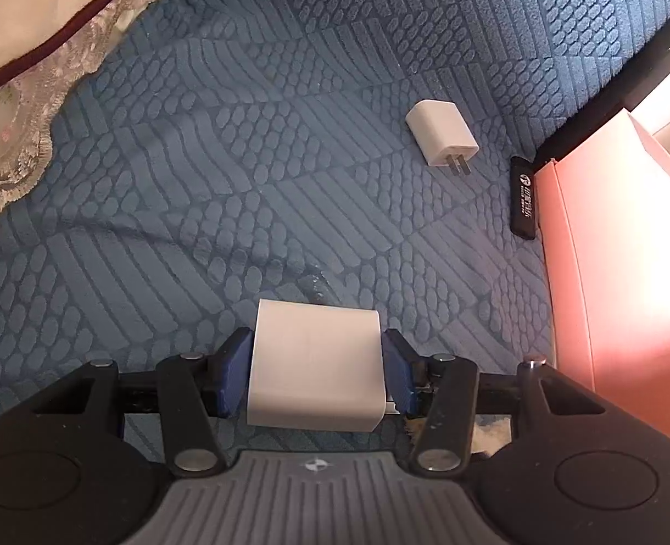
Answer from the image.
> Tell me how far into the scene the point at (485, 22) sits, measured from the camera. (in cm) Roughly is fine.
27 cm
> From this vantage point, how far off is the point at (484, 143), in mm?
342 mm
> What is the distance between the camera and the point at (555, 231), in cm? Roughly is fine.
32 cm
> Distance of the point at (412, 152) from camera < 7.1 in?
No
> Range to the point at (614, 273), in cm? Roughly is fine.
26 cm
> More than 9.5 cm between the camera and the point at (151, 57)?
Yes
